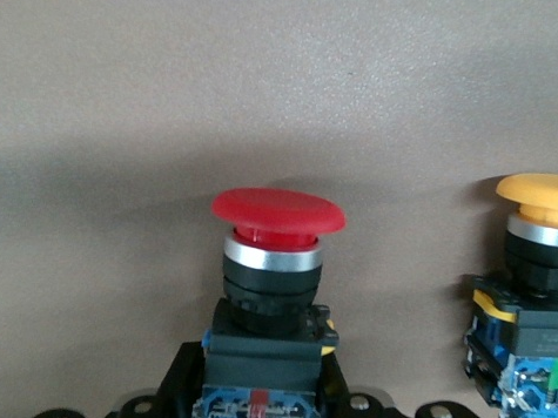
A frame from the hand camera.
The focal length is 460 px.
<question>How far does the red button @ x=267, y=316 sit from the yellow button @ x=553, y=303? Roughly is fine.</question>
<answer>3 inches</answer>
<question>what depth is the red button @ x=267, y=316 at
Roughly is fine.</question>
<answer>5 inches</answer>
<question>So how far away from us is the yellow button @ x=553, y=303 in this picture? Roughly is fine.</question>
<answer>5 inches</answer>
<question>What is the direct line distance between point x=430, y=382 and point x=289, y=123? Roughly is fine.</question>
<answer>4 inches</answer>
